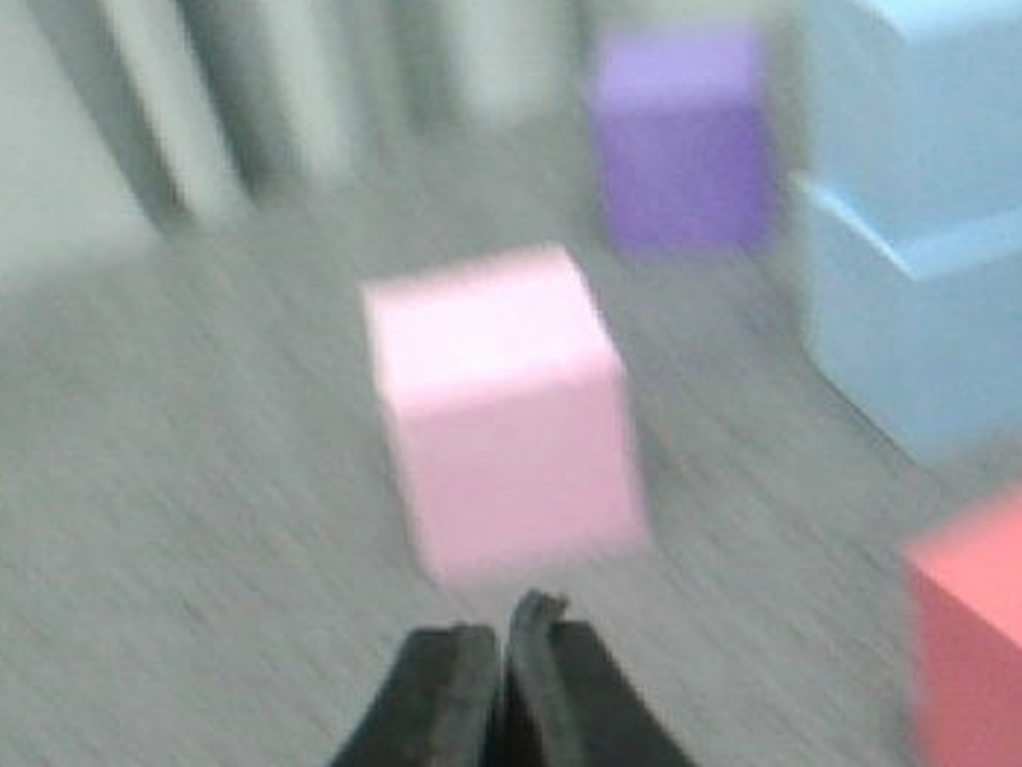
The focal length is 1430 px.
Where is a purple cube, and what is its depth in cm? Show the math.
Pixel: (674, 98)
Edges: (595, 146), (768, 135)
Size in pixels = sqrt((768 - 595)^2 + (146 - 135)^2) = 173 px
Actual size: about 6.1 cm
Depth = focal length * actual size / size in pixels = 1430 * 6.1 / 173 = 50.4 cm
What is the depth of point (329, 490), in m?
0.45
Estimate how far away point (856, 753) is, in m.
0.32
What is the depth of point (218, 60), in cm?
63.9
